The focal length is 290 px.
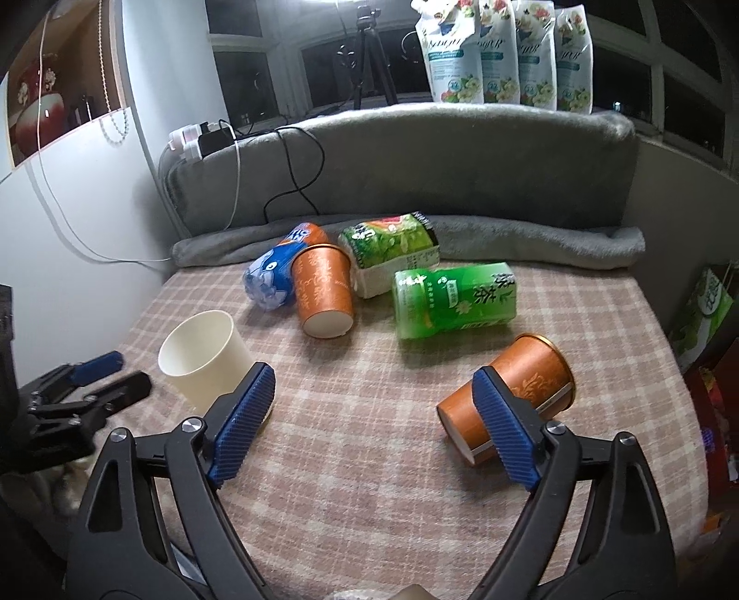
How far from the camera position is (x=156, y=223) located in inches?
19.38

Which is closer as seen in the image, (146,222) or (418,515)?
(418,515)

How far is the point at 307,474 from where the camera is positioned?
0.19m

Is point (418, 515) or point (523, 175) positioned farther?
point (523, 175)

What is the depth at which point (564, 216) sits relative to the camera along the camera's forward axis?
13.13 inches

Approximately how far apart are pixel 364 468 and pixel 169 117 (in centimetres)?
77.1

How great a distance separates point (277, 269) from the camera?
326mm

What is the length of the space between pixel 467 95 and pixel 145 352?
64.1 cm

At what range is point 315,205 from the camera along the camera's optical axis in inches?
16.85

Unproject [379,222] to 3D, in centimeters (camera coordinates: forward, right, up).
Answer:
(31.5, 1.0, 7.8)

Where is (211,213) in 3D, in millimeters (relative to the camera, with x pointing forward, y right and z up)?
(488, -317, 155)

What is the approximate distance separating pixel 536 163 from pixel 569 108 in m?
0.18

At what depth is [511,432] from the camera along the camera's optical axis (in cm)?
7.8

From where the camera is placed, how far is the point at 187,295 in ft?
1.39

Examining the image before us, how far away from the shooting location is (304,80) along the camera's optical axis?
0.92 m

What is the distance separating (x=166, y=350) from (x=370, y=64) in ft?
1.52

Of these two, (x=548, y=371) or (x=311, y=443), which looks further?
(x=311, y=443)

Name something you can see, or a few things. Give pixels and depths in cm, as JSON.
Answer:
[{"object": "toppled orange cup", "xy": [535, 372], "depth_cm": 15.6}]
